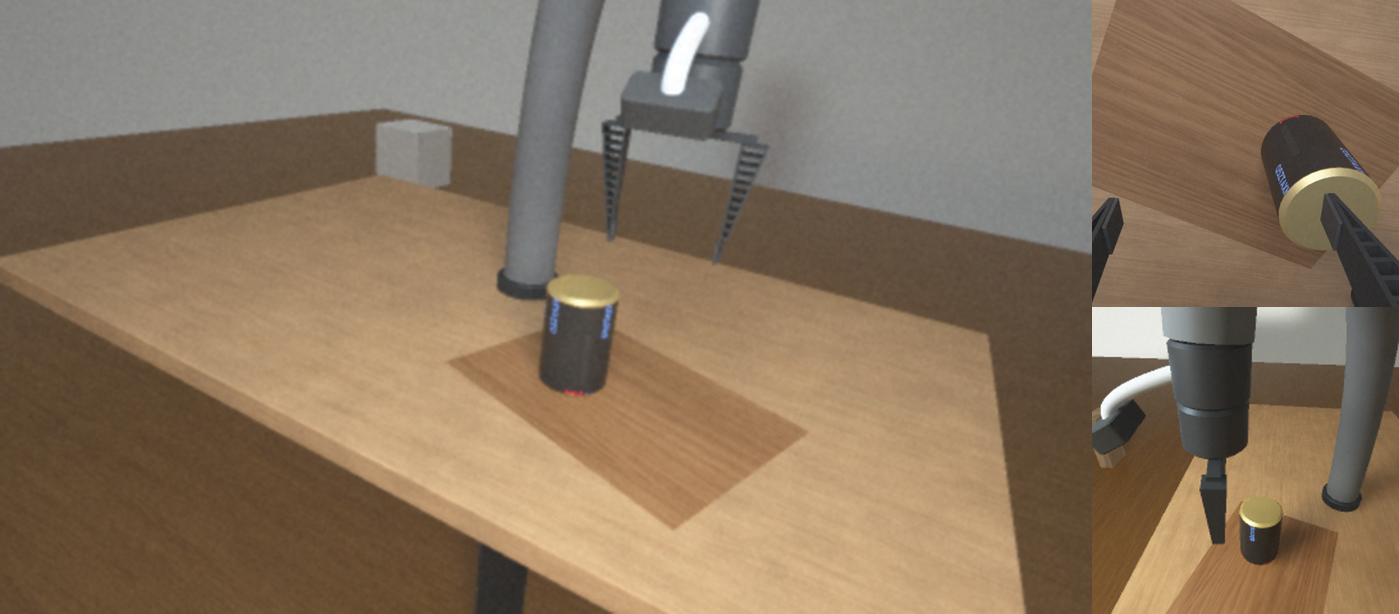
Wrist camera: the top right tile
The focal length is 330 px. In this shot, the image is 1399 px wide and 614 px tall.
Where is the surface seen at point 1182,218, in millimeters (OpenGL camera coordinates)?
(-72, -74, -370)

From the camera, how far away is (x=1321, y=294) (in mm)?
446

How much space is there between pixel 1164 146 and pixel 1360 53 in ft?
0.663

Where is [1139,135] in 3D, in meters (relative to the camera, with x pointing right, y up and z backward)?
(-0.106, 0.017, -0.319)

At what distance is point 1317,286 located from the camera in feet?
1.439

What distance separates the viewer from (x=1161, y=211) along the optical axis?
1.194 ft

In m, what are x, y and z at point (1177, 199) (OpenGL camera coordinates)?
(-0.075, -0.050, -0.358)

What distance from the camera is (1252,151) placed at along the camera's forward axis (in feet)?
1.111

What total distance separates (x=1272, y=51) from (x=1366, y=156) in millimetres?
149

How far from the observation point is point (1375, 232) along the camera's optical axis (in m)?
0.403

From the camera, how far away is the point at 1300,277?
42.9 cm

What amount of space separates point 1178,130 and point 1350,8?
185mm

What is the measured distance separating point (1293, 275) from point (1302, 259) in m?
0.029

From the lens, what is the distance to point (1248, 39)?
28.8 centimetres

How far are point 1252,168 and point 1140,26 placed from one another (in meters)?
0.173

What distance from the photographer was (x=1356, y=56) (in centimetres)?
30.5

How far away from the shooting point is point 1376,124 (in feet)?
1.106
